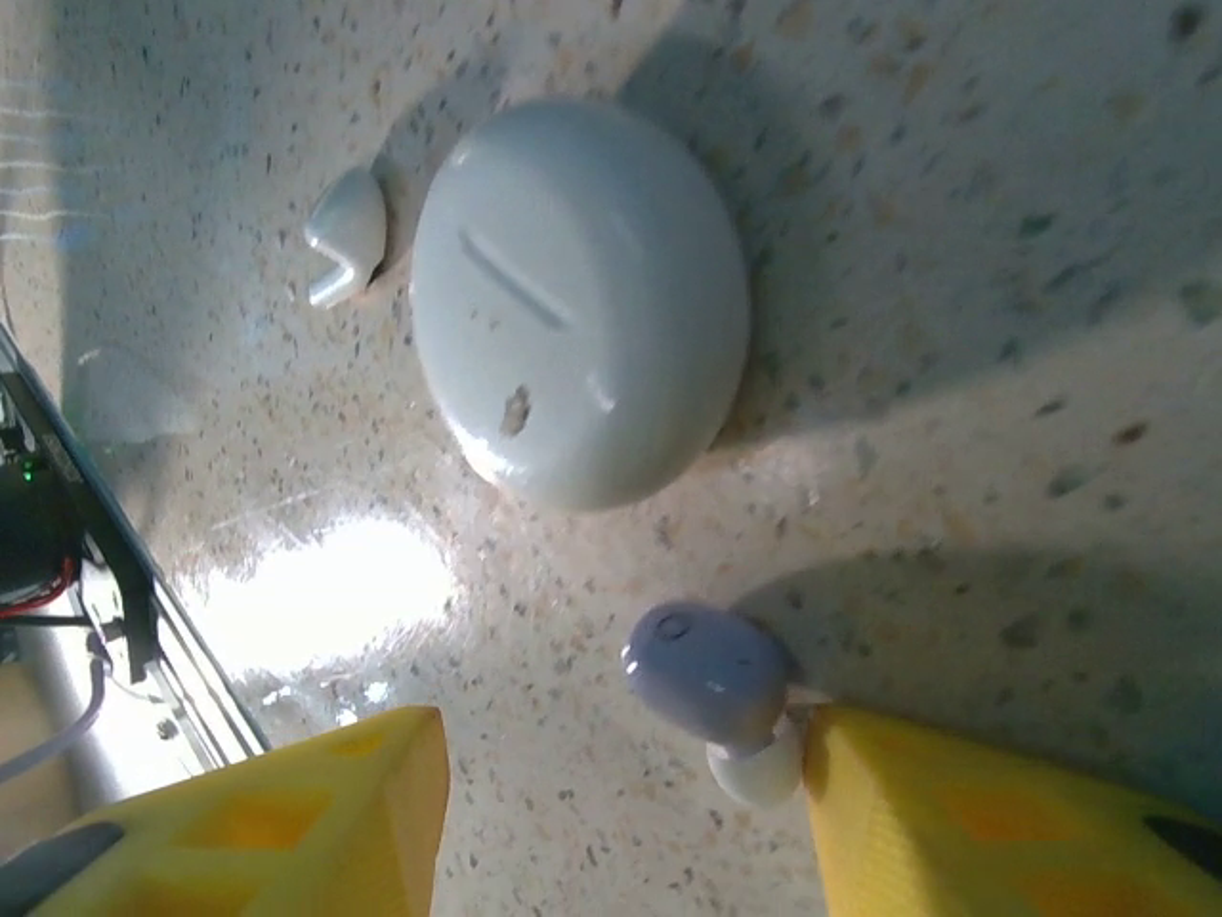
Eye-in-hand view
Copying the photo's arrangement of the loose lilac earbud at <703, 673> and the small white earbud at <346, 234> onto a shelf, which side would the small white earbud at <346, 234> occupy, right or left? left
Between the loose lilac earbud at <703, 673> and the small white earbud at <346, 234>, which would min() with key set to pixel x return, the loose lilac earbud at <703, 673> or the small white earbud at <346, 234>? the small white earbud
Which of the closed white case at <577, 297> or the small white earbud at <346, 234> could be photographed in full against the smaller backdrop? the small white earbud
